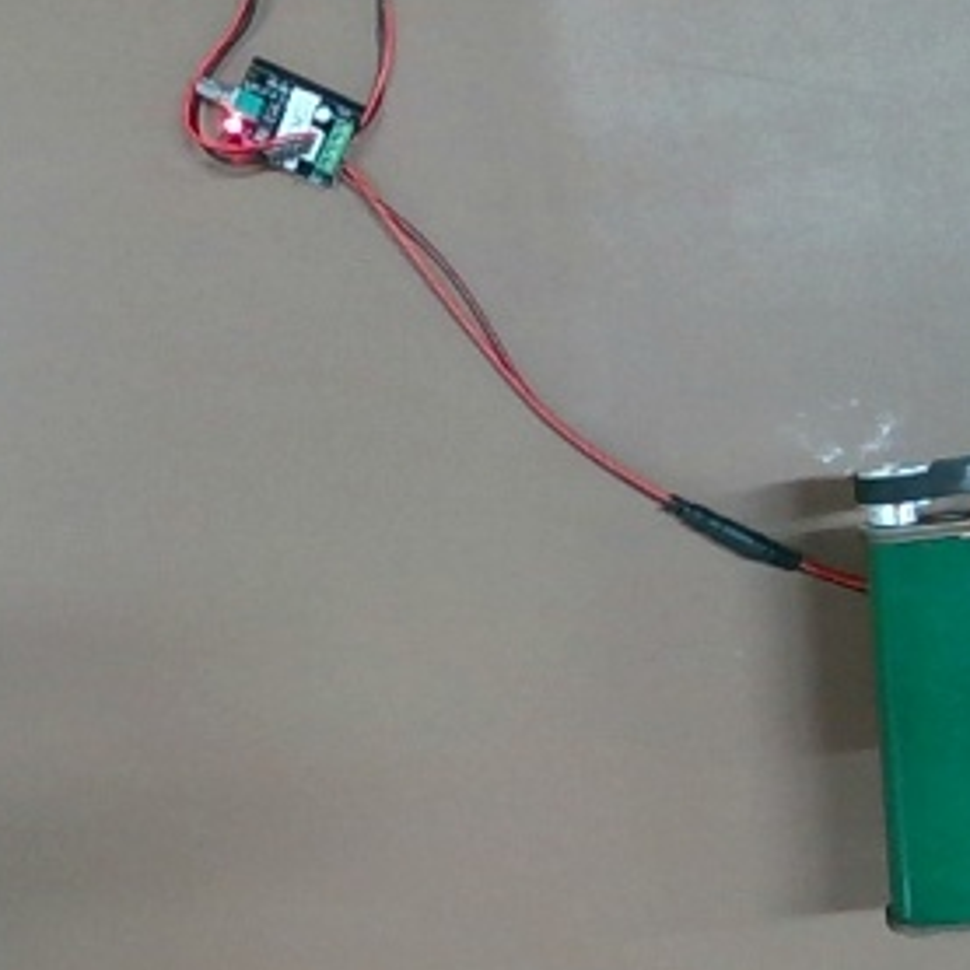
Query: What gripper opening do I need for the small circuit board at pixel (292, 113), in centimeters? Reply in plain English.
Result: The real-world width of the small circuit board at pixel (292, 113) is close to 3.4 cm.
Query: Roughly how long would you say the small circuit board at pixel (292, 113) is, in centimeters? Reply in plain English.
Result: Tip to tip, the small circuit board at pixel (292, 113) measures about 5.0 cm.
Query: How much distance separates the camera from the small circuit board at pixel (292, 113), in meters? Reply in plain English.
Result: The depth of the small circuit board at pixel (292, 113) is 0.537 m.
